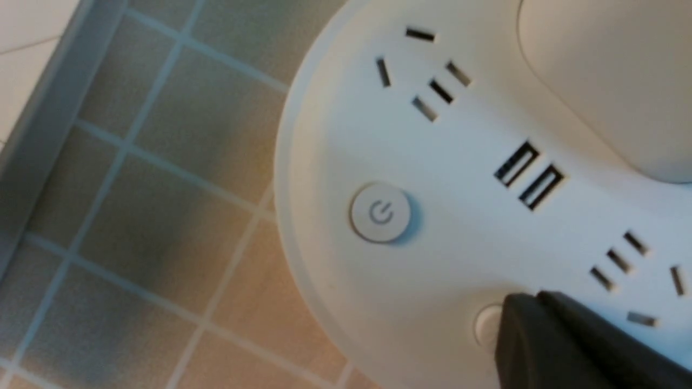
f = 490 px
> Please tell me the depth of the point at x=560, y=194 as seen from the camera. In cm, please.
I'd say 12.5 cm.
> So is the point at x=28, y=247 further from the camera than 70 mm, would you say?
yes
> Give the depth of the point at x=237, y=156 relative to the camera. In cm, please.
Around 15.7 cm.
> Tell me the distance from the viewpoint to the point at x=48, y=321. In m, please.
0.155 m, roughly.
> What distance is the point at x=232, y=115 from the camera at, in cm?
That's 15.8 cm.
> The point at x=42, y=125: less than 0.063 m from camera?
no
